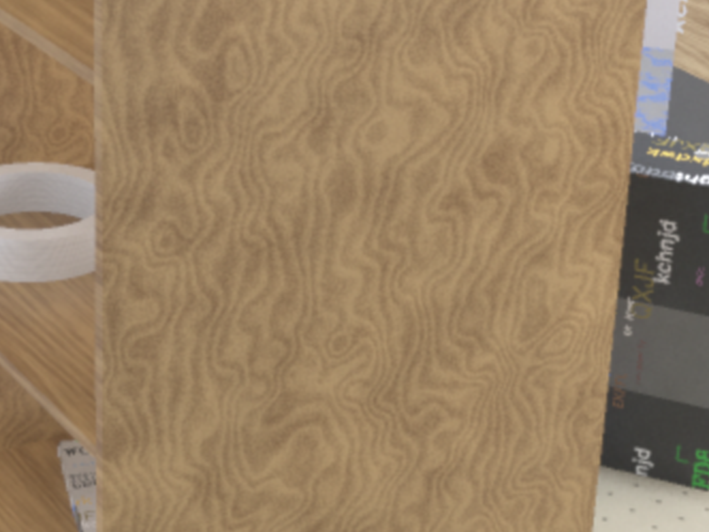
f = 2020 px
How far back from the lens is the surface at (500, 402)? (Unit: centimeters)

102.7 cm

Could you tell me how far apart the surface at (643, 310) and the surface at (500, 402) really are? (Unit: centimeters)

20.8 cm

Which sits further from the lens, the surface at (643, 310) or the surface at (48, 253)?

the surface at (643, 310)

